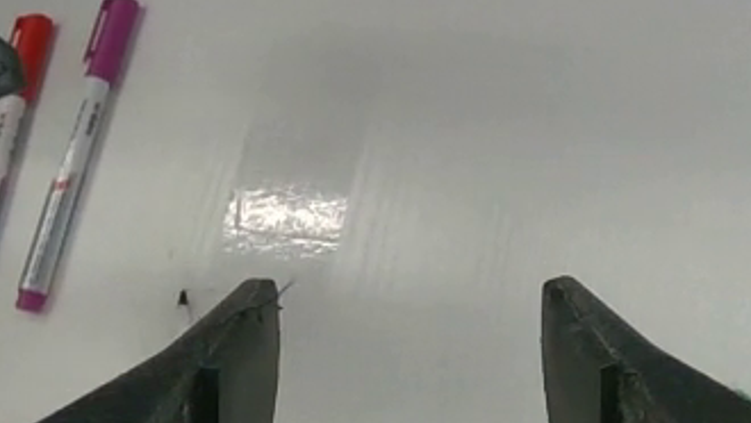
Query: If the robot moves its gripper to the left, does the gripper head toward the red cap located at column 32, row 30?
Result: Yes
Query: Is the end effector offset to the left relative to the purple cap located at column 119, row 10?
Result: No
